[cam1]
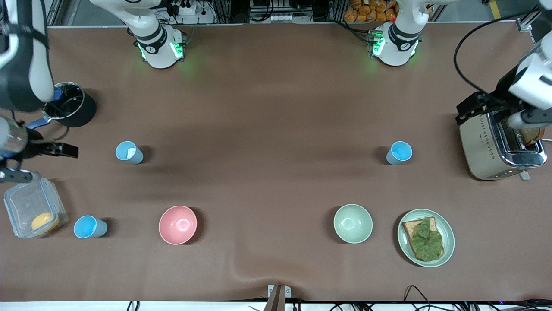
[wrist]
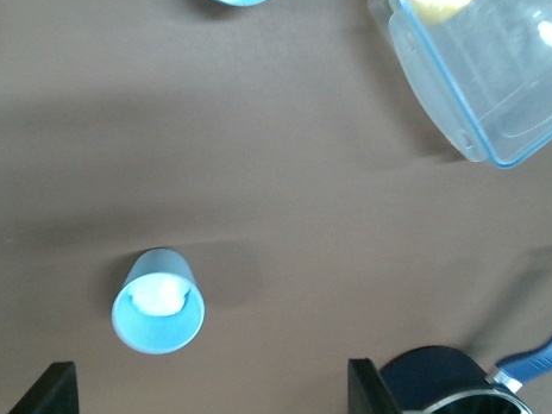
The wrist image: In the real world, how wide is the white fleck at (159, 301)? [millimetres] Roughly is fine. about 54 millimetres
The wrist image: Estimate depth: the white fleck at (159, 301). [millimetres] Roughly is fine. about 441 millimetres
